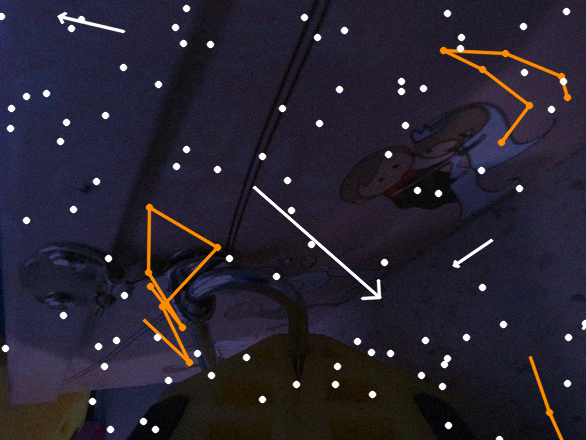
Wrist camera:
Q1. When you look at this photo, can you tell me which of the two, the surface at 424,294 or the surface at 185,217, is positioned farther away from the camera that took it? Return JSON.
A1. {"value": "surface at 424,294"}

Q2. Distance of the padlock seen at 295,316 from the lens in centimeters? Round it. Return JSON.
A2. {"value_cm": 8}

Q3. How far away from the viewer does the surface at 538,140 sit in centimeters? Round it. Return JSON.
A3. {"value_cm": 6}

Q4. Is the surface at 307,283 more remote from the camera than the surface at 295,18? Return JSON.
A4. {"value": true}

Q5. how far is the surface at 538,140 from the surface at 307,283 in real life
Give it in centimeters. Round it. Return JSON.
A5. {"value_cm": 6}

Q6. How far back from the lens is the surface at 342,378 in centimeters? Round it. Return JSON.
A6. {"value_cm": 7}

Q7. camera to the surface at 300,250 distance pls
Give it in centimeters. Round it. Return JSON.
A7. {"value_cm": 8}

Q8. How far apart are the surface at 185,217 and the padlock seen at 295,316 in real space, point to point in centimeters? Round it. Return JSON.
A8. {"value_cm": 3}

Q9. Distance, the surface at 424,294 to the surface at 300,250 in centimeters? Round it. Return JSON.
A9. {"value_cm": 3}

